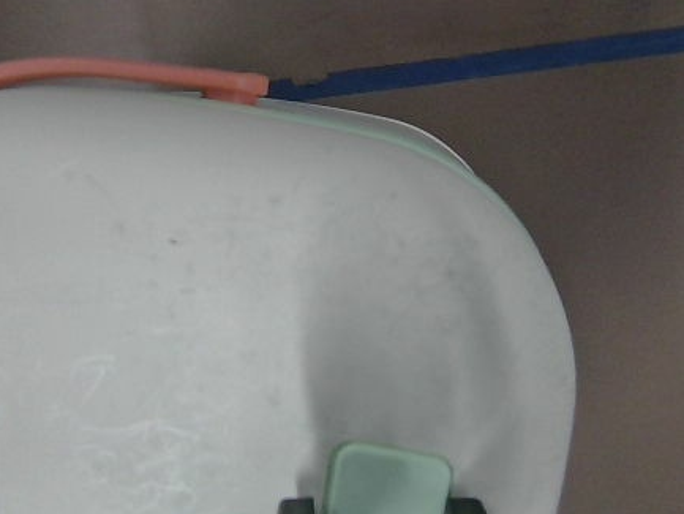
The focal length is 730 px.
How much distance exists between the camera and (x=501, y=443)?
6.13 inches

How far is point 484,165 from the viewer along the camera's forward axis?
318mm

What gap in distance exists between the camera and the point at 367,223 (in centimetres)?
14.9

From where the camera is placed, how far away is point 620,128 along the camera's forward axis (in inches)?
12.12

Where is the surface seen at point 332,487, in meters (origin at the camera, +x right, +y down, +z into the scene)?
(-0.002, 0.050, 0.157)

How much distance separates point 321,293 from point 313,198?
19mm

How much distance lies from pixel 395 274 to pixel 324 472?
46 mm

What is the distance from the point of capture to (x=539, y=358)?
0.511ft

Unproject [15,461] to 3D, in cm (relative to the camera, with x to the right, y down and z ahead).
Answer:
(-7.4, 4.6, 16.4)

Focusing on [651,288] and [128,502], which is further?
[651,288]

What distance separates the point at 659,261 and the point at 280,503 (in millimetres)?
229

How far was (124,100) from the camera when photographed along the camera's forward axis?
0.163 meters

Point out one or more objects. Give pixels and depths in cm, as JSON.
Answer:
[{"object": "button", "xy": [379, 513], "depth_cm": 15.7}]

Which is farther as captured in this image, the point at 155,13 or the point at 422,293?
the point at 155,13

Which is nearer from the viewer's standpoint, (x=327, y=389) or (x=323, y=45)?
(x=327, y=389)

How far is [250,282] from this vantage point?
0.493ft

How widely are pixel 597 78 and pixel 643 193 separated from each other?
0.173ft

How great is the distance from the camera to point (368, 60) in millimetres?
313
